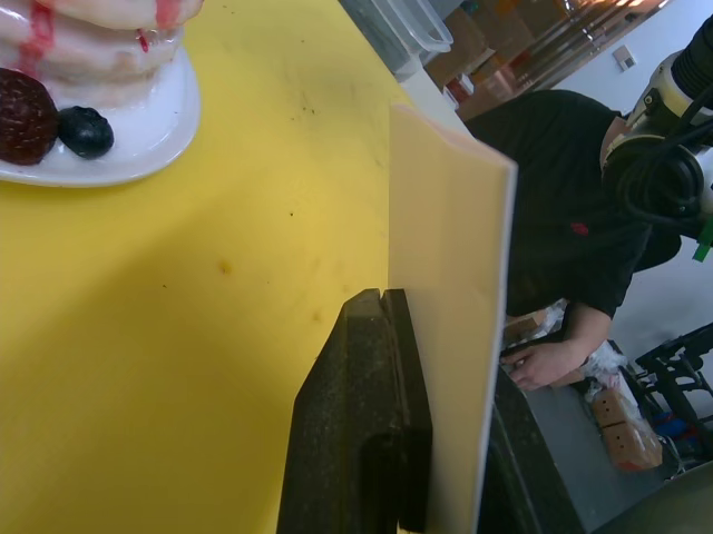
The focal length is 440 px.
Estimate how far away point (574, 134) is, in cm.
87.8
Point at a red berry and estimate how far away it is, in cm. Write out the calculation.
Location: (28, 111)
Endpoints: (29, 77), (29, 164)
Apparent size = 164 − 77 = 87 px
Actual size ≈ 1.9 cm
Distance = focal length × actual size ÷ apparent size = 440 × 1.9 ÷ 87 = 9.6 cm
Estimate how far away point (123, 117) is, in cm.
12.2
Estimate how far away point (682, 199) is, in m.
0.27
